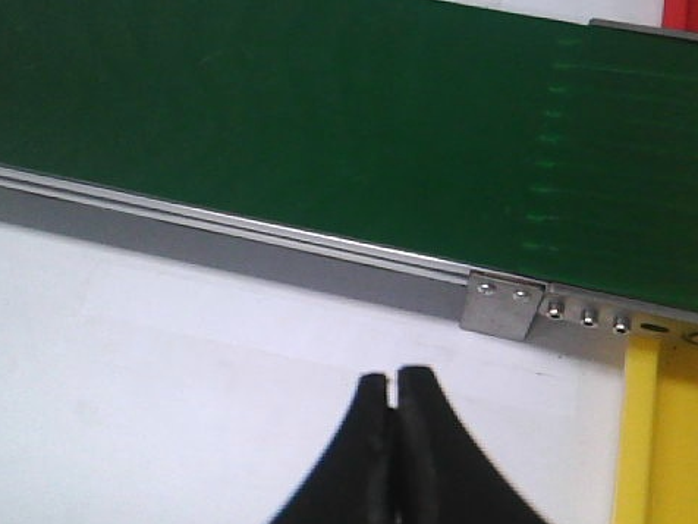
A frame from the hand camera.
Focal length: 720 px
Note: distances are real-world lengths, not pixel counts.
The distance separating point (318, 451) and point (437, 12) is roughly 23.2 centimeters.
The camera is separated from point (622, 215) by 31.5 centimeters.
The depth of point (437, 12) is 37.1 centimeters.
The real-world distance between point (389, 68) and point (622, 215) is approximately 13.6 centimeters.
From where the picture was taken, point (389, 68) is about 36.0 centimeters away.
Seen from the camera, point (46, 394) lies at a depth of 38.0 centimeters.
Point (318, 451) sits 35.6 centimeters from the camera.
